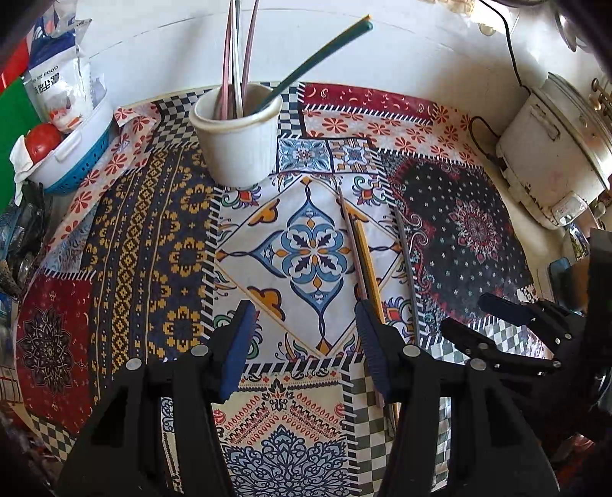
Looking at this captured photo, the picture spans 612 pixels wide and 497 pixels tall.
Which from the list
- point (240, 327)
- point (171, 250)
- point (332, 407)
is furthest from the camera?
point (171, 250)

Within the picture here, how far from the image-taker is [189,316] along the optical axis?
0.188 m

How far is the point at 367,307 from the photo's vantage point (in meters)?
0.109

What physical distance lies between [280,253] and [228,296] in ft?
0.209

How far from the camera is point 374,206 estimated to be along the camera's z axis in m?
0.263

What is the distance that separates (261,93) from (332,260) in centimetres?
19.0

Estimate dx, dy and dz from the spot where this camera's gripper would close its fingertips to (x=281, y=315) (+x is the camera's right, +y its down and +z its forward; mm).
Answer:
(-22, 26, 70)

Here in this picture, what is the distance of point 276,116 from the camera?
19.1cm

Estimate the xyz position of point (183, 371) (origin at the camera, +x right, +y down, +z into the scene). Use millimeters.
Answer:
(-42, 42, 64)

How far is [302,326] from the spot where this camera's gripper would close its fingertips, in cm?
7.6

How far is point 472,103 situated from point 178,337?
23.67 inches

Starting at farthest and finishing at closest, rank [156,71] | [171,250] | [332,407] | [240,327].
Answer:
[156,71] > [171,250] > [332,407] > [240,327]

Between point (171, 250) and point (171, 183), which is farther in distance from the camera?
point (171, 183)

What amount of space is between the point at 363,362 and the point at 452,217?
22.1 centimetres

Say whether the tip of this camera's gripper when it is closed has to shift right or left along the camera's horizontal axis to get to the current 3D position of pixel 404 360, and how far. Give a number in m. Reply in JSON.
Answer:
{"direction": "right", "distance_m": 0.035}

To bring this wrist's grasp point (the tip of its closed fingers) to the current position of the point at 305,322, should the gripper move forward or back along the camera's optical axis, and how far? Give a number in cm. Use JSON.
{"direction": "forward", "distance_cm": 6.9}

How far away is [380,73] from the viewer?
0.295 meters

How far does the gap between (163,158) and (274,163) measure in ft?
0.536

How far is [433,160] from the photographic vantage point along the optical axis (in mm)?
319

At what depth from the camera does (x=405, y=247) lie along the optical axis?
24.1 centimetres

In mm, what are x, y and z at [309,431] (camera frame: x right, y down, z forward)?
(2, 159, 156)

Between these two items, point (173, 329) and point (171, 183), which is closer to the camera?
point (173, 329)

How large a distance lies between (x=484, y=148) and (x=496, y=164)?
0.051 meters

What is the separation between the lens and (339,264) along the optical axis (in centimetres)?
22.7

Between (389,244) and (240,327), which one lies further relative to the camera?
(389,244)

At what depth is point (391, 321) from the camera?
207 mm

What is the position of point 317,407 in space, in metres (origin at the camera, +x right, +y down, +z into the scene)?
(0.009, 0.138, 0.167)
